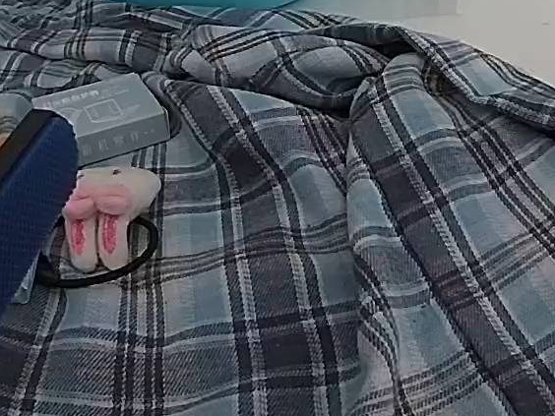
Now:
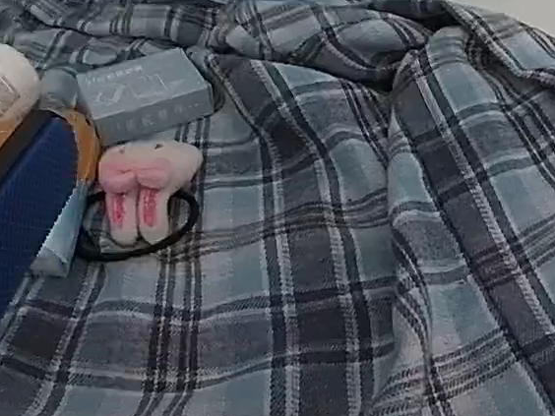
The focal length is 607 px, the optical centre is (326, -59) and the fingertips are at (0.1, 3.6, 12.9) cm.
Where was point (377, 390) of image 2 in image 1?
[345, 413]
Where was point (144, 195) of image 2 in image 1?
[103, 221]
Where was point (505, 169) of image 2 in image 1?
[463, 194]
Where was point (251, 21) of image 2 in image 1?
[207, 46]
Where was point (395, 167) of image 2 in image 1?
[354, 193]
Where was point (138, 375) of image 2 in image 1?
[104, 402]
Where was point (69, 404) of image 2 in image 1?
out of view
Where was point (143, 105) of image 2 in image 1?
[99, 130]
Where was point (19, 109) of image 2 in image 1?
out of view
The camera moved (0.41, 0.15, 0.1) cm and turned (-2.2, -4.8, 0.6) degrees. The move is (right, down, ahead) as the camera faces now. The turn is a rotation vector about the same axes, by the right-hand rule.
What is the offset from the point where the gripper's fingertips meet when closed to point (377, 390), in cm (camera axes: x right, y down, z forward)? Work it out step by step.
In image 1: (345, 413)
Lens distortion: too large to triangulate
Depth by eye ~ 14.3 cm
Right of the camera ~ 1.5 cm
Down from the camera ~ 13.4 cm
Offset = (right, down, depth) - fingertips = (1.5, 13.4, 14.3) - (0.1, 3.6, 12.9) = (1.4, 9.8, 1.4) cm
Between the fingers? no
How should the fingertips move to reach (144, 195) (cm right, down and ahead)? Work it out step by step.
In image 1: (103, 221)
Lens distortion: too large to triangulate
Depth by eye ~ 22.0 cm
Right of the camera ~ -7.3 cm
Down from the camera ~ 10.2 cm
Offset = (right, down, depth) - fingertips = (-7.3, 10.2, 22.0) - (0.1, 3.6, 12.9) = (-7.4, 6.6, 9.1) cm
Between the fingers? no
